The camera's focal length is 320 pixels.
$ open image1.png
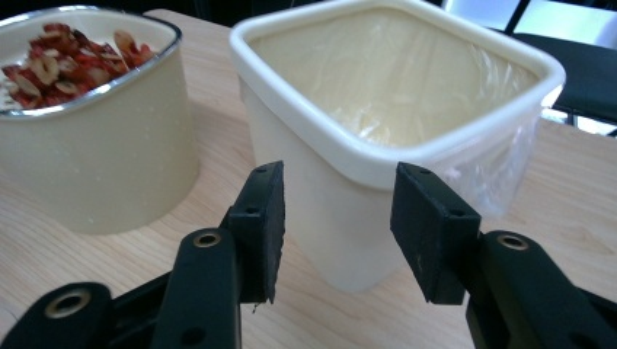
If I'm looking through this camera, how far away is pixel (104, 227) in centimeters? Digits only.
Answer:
26
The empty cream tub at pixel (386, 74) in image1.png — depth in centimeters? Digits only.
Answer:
29
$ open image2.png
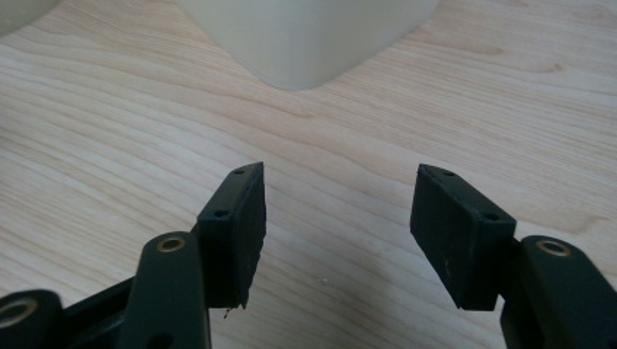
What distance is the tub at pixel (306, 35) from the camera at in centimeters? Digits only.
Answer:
14
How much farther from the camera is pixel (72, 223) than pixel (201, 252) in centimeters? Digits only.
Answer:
6
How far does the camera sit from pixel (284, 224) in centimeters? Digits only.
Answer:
13
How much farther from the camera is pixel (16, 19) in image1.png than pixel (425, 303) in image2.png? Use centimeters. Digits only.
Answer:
13
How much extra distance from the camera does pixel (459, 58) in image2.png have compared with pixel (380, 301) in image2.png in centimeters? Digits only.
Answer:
7
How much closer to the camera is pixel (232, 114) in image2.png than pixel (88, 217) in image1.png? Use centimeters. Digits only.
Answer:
8
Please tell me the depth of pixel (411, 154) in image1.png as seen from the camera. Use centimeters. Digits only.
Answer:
13
